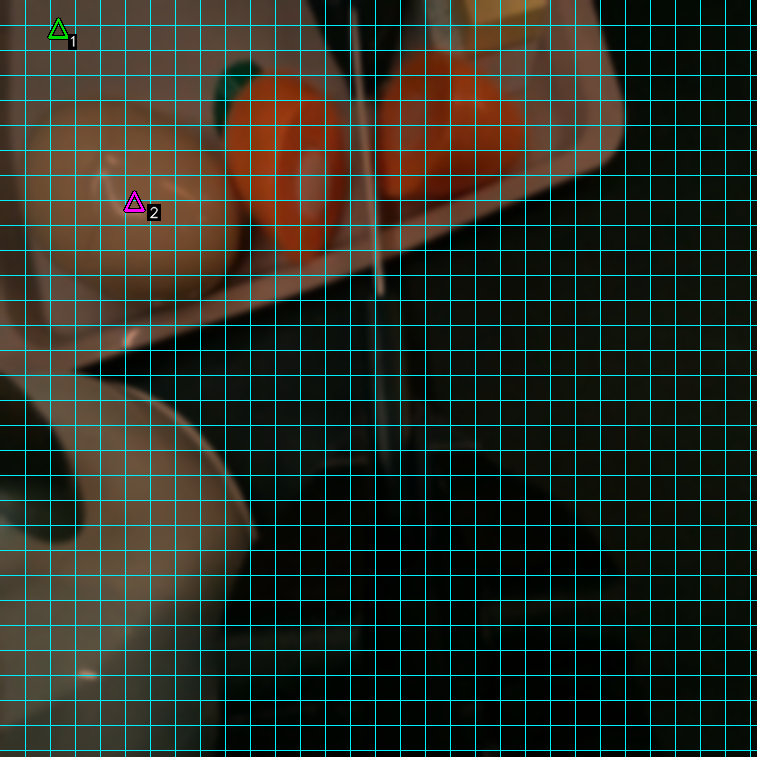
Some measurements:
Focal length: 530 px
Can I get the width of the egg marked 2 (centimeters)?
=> 6.0 cm
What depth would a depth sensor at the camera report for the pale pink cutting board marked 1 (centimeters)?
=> 19.7 cm
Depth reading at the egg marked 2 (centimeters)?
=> 14.5 cm
